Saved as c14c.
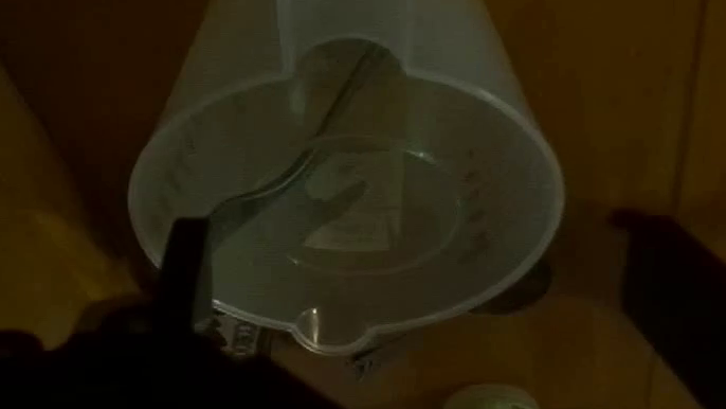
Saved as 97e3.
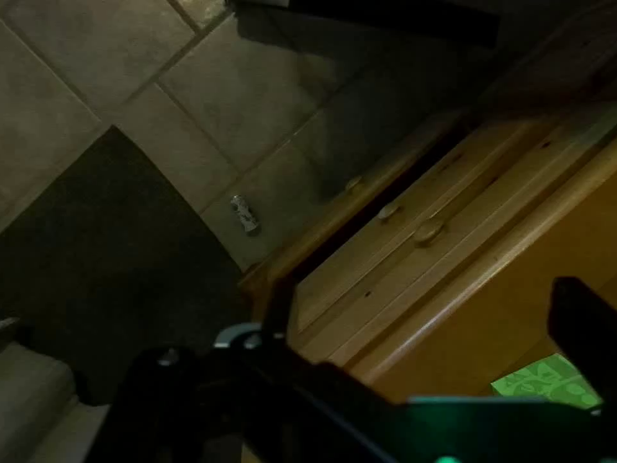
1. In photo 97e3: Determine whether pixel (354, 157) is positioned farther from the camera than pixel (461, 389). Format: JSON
{"estimate": true}
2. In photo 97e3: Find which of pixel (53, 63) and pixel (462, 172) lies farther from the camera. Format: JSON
{"estimate": "pixel (53, 63)"}
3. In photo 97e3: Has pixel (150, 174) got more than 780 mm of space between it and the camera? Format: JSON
{"estimate": true}
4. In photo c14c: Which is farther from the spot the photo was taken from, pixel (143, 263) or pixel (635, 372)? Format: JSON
{"estimate": "pixel (635, 372)"}
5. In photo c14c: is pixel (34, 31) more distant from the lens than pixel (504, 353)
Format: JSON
{"estimate": false}
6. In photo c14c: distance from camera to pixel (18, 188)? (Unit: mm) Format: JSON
{"estimate_mm": 347}
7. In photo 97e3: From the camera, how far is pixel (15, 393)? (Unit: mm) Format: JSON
{"estimate_mm": 1213}
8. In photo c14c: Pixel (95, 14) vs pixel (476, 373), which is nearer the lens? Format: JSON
{"estimate": "pixel (95, 14)"}
